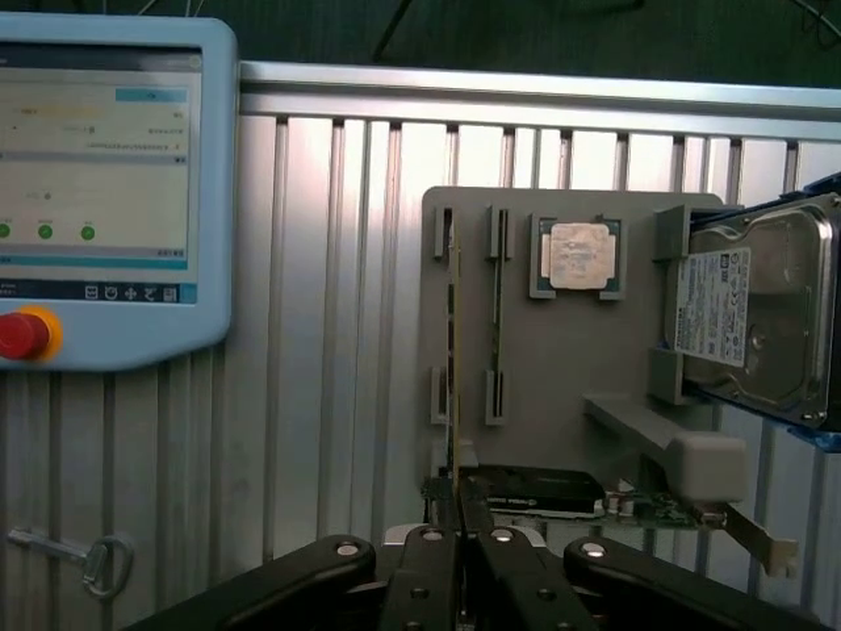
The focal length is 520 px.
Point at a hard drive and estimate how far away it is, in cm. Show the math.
Pixel: (752, 296)
Endpoints: (752, 209), (752, 410)
Size in pixels = 410 - 209 = 201 px
Real size ≈ 10.4 cm
Depth = focal length * real size / size in pixels = 520 * 10.4 / 201 = 26.9 cm
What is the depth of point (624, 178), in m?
0.362
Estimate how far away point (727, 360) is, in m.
0.277
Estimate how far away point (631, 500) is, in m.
0.304
